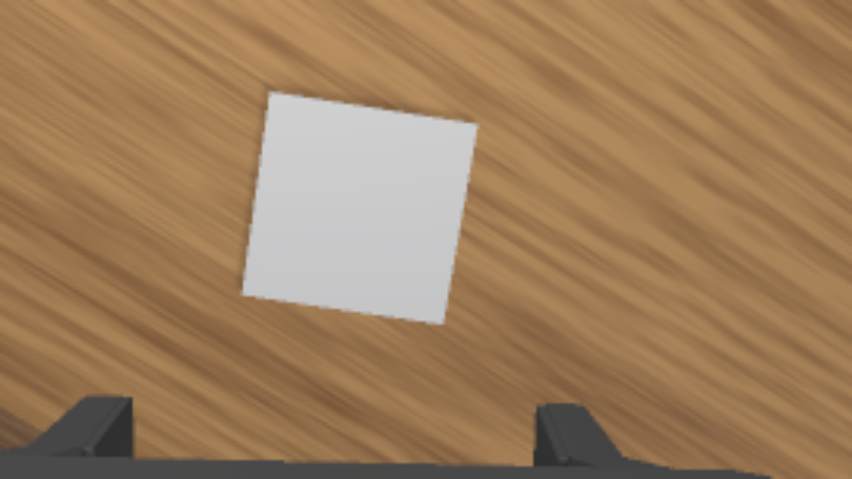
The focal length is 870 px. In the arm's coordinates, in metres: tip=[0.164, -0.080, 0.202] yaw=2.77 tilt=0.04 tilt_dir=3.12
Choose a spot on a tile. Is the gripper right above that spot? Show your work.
Tile: at (358, 209)
Going straight down, the gripper lands at: (348, 227)
Offset right in the image ≈ 0.003 m
Offset up in the image ≈ 0.008 m
Image right, in the arm's axes = (cos(yaw), sin(yaw)) = (cos(2.77), sin(2.77)) = (-0.932, 0.363)
Image up, in the arm's axes = (-sin(yaw), cos(yaw)) = (-0.363, -0.932)
Move = offset right · image right + offset up · image up = 0.003 · (-0.932, 0.363) + 0.008 · (-0.363, -0.932) = (-0.006, -0.006) m
Target = tip + move = (0.164, -0.080) + (-0.006, -0.006) = (0.158, -0.086) m
Distance to move = √((-0.006)² + (-0.006)²) = 0.008 m
Lined up (within 0.02 m)? 0.008 < 0.02, so yes
